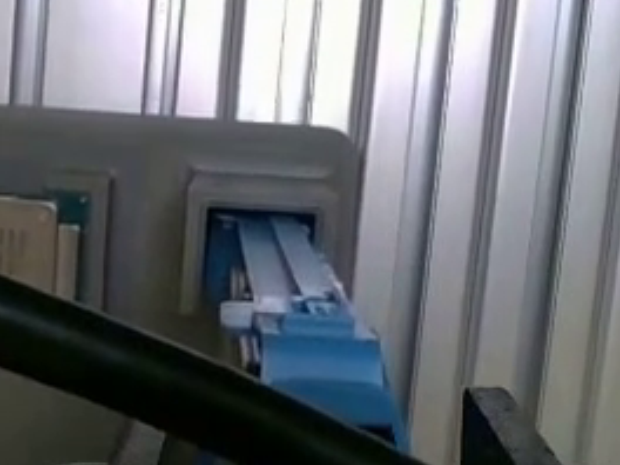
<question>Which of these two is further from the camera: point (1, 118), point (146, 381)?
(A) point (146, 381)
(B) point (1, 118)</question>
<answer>(B) point (1, 118)</answer>
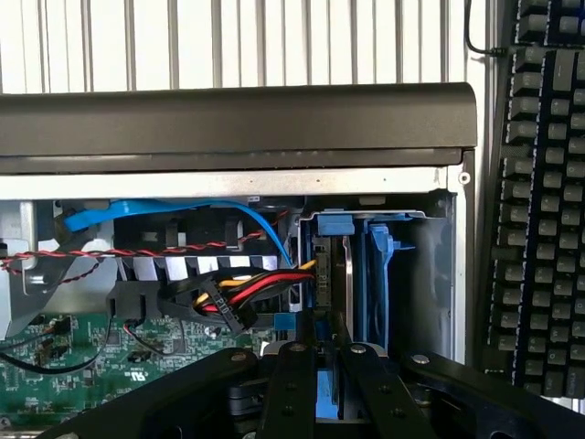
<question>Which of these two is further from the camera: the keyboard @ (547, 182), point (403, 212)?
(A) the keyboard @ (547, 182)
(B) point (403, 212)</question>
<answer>(A) the keyboard @ (547, 182)</answer>
